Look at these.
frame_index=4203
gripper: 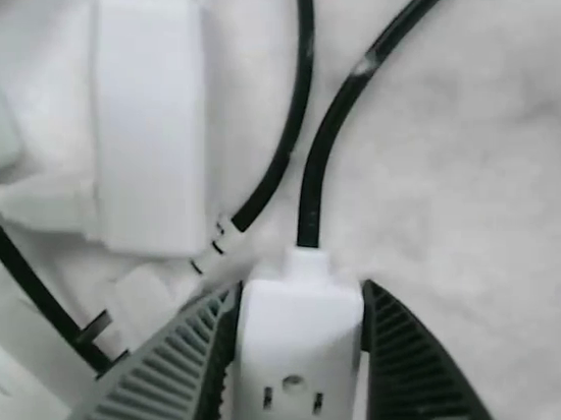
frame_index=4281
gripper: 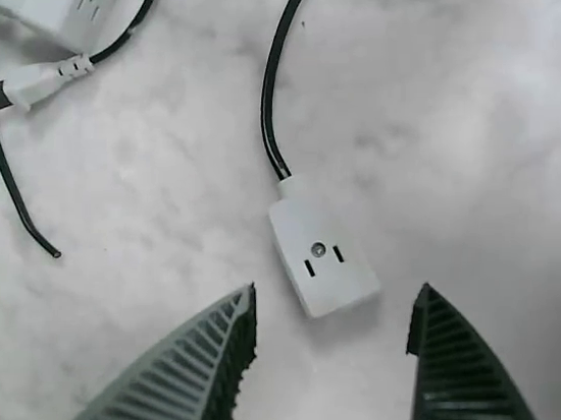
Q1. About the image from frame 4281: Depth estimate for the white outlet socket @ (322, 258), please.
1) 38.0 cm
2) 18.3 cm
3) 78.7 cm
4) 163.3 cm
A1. 2

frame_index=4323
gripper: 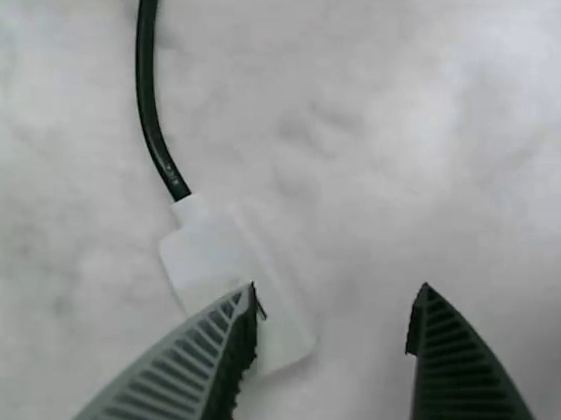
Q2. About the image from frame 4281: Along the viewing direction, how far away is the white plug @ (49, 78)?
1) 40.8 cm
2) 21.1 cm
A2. 2

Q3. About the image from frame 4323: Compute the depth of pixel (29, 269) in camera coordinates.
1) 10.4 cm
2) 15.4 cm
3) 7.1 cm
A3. 2

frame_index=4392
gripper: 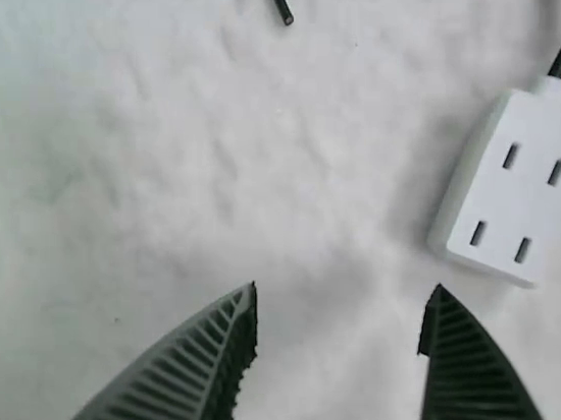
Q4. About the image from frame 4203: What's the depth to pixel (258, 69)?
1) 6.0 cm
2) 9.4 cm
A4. 2

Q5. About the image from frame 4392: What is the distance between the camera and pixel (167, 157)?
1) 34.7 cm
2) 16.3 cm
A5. 2

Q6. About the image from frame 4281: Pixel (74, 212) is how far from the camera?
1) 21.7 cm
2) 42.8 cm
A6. 1

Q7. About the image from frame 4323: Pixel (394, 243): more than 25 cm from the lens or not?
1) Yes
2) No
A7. 2

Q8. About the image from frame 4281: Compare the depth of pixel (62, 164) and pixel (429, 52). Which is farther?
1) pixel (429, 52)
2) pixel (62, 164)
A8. 2

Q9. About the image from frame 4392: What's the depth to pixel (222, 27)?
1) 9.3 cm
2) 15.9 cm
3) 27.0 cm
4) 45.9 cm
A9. 2

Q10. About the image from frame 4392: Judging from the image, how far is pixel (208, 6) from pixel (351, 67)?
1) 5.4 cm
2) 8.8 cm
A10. 1

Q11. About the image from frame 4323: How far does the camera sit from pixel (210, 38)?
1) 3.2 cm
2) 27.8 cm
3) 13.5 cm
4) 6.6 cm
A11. 3

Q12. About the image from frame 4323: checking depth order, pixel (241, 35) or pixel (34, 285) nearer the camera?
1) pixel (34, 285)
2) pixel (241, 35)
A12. 2

